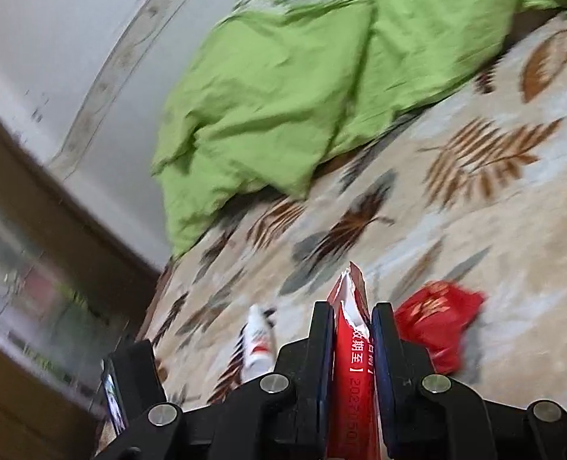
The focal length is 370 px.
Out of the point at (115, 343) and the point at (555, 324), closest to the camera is the point at (555, 324).
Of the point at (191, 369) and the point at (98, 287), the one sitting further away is the point at (98, 287).
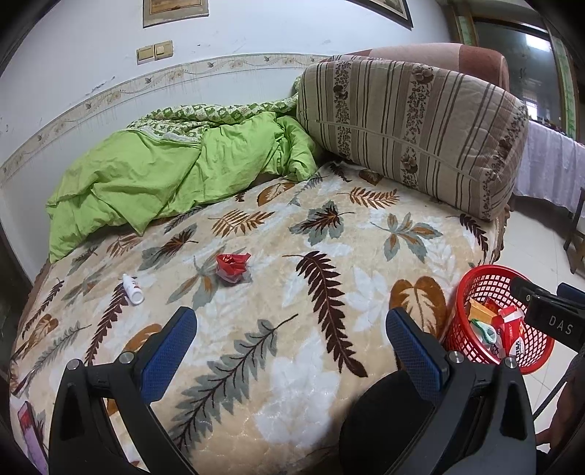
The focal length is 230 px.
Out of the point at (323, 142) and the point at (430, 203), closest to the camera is the point at (430, 203).
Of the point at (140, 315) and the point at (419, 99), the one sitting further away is the point at (419, 99).
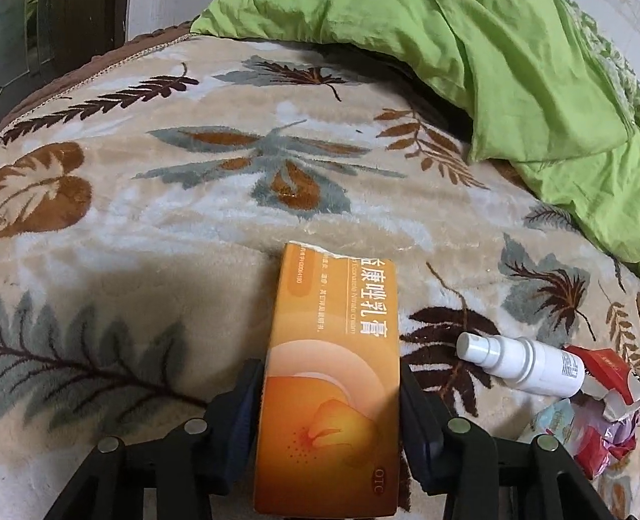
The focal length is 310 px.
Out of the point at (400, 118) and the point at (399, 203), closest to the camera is the point at (399, 203).
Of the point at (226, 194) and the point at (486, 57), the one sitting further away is the point at (486, 57).
